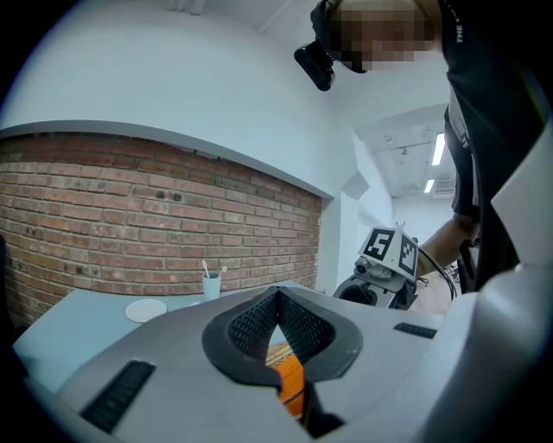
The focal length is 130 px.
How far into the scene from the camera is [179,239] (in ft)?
1.61

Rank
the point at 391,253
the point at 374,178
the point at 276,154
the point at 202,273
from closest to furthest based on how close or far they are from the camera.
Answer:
the point at 391,253
the point at 202,273
the point at 276,154
the point at 374,178

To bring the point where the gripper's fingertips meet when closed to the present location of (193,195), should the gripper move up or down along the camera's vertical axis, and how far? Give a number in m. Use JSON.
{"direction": "up", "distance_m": 0.176}

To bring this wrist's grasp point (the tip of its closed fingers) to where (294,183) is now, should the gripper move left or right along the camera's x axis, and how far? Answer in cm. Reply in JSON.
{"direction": "right", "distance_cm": 10.9}

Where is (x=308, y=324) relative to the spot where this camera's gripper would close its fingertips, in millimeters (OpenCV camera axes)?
(12, 11, -41)

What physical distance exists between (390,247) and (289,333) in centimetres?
18.1

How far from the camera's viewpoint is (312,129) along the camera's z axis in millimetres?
892

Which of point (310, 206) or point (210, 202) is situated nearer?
point (210, 202)

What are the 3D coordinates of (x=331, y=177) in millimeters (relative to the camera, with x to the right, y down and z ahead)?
(460, -379, 1023)

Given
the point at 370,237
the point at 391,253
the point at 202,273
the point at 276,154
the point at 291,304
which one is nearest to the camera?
the point at 291,304

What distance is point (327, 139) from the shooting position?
1.02 metres

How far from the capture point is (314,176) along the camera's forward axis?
0.88m

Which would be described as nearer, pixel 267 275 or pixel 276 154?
pixel 276 154

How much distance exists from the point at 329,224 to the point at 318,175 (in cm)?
42.2

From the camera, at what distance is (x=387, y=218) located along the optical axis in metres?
3.20

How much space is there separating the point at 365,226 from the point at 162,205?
2.59 meters

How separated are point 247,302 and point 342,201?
1134 mm

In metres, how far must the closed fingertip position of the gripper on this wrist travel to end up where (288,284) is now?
0.79

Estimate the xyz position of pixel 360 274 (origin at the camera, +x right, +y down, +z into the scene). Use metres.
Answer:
(0.152, 0.094, 0.204)

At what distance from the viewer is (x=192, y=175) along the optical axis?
52.6cm

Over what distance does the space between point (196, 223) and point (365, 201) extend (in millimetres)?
2084

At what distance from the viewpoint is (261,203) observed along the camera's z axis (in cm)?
76.2

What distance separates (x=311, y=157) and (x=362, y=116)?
84.3 centimetres

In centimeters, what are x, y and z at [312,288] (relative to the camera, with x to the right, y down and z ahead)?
(31.5, 58.0, 106.3)

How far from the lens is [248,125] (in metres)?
0.56

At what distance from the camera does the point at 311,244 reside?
1.05 meters

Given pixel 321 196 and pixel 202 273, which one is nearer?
pixel 202 273
